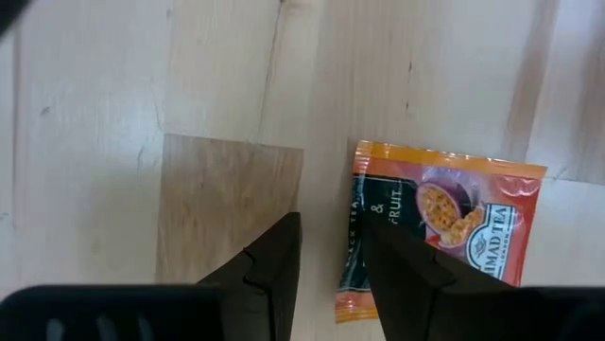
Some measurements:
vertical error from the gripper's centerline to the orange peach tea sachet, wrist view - up 0.9 centimeters
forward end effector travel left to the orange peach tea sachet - 0.5 centimeters
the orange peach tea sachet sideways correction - right 4.5 centimeters
